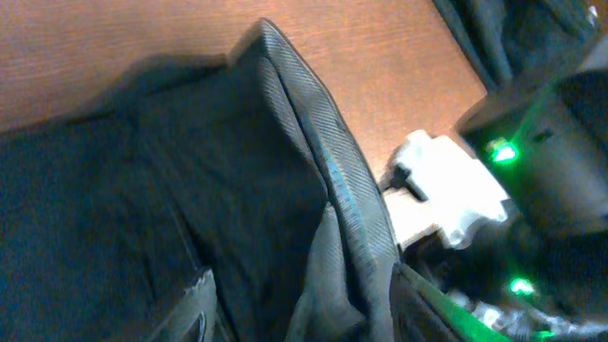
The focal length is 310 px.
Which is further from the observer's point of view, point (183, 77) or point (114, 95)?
point (183, 77)

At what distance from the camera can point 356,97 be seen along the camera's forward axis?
1.066ft

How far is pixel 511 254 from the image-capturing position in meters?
0.170

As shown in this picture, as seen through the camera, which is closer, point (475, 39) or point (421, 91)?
point (421, 91)

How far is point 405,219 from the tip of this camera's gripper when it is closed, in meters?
0.253

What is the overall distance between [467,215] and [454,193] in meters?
0.017

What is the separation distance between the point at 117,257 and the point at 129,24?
185 millimetres

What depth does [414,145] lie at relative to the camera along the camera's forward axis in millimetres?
229

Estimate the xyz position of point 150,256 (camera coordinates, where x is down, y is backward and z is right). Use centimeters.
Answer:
(6.4, -22.9, -11.6)

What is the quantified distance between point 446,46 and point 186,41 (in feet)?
1.017

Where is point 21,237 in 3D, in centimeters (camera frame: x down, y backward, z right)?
(4.4, -20.4, -19.0)

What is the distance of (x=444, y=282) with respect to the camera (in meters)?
0.200

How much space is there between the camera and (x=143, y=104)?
0.245 meters

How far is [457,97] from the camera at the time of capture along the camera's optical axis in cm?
38.2

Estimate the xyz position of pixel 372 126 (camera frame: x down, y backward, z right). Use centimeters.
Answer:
(-4.8, -32.8, 7.1)

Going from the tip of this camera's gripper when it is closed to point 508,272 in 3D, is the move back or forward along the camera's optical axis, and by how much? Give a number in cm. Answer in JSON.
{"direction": "forward", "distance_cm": 7.7}

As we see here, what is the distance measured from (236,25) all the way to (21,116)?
0.180 m

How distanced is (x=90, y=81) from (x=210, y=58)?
0.308 ft

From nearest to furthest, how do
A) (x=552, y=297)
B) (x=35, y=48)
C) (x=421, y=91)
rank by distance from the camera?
(x=552, y=297)
(x=35, y=48)
(x=421, y=91)

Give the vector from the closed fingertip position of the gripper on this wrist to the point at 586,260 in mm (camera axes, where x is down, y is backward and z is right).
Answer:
(6, -40, 126)

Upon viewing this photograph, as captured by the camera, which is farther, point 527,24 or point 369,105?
point 527,24

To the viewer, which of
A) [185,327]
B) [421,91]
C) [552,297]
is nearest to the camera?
[185,327]

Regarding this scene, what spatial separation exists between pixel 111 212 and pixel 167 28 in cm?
15.7

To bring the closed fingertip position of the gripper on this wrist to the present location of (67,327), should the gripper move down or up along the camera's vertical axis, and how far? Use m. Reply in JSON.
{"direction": "down", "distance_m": 0.071}

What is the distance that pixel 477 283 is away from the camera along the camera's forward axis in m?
0.192

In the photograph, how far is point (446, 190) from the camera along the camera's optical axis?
0.703 feet

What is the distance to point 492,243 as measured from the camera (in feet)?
0.595
